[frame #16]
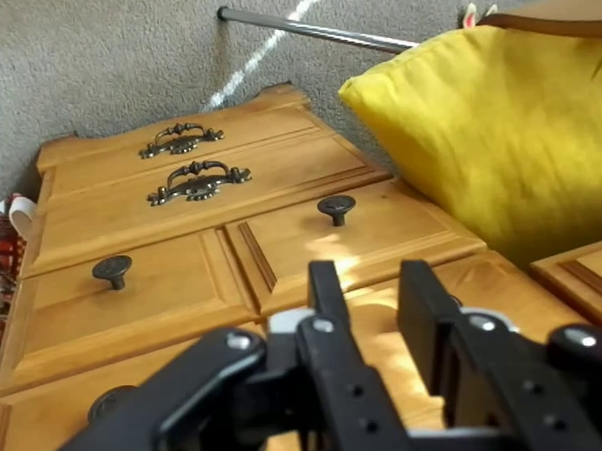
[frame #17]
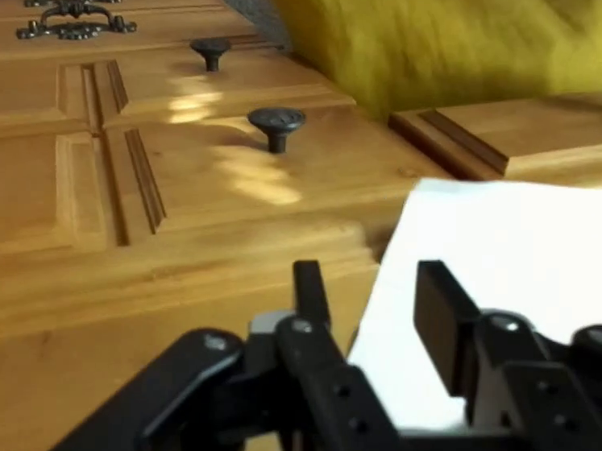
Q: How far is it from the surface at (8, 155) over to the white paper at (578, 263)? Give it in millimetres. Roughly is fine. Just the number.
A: 283
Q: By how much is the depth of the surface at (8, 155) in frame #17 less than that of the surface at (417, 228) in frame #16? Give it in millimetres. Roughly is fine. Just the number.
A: 158
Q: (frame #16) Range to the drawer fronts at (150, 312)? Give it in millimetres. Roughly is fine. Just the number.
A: 409
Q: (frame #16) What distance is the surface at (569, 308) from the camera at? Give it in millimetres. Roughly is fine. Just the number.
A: 365
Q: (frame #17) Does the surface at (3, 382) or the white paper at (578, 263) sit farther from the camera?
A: white paper at (578, 263)
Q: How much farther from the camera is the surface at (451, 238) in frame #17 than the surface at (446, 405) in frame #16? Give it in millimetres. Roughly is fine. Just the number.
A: 103
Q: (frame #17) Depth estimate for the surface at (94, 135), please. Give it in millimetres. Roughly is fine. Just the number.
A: 332
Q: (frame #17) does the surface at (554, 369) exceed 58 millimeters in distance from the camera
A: Yes.
